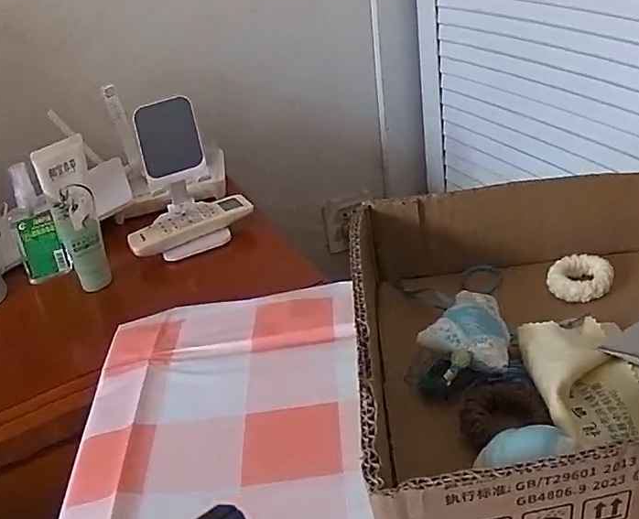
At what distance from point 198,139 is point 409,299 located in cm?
36.4

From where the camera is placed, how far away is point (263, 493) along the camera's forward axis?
33.8 cm

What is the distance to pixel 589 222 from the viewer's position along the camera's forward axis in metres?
0.448

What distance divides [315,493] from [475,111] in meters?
0.718

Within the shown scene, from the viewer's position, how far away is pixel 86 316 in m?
0.641

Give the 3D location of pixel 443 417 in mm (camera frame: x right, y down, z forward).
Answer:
(62, 80, 335)

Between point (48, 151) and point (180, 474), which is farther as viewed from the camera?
point (48, 151)

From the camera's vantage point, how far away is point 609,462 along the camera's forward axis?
0.721 feet

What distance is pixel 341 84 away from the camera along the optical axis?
1016 mm

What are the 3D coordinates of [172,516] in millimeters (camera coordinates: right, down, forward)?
(-81, 129, 332)

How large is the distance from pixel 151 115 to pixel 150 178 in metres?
0.065

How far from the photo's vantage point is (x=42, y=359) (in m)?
0.594

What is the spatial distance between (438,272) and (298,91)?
0.603 metres

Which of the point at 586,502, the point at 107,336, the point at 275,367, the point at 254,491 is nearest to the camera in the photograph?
the point at 586,502

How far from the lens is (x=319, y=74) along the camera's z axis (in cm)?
99.8

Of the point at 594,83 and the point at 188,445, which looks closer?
the point at 188,445

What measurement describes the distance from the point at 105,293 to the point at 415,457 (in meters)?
0.449

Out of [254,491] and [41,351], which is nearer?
[254,491]

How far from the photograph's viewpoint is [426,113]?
3.474 feet

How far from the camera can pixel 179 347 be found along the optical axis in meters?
0.464

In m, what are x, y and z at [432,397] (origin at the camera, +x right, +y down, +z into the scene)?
(0.058, 0.072, 0.347)

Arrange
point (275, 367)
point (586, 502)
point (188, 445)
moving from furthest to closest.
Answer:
point (275, 367)
point (188, 445)
point (586, 502)

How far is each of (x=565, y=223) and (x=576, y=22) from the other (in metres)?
0.361
